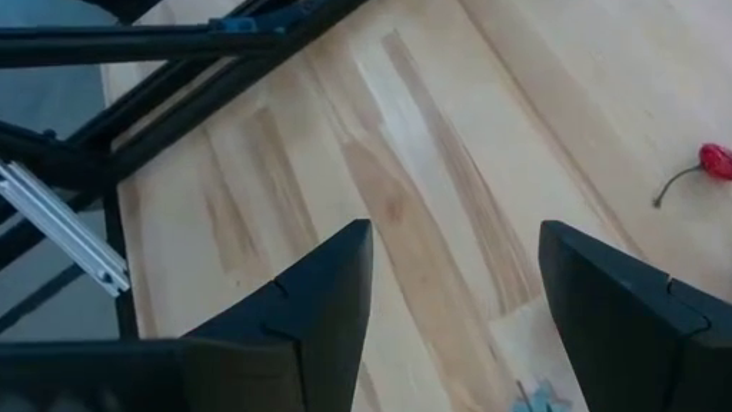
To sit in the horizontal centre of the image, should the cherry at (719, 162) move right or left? left
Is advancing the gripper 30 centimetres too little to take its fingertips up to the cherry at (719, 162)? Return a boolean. false
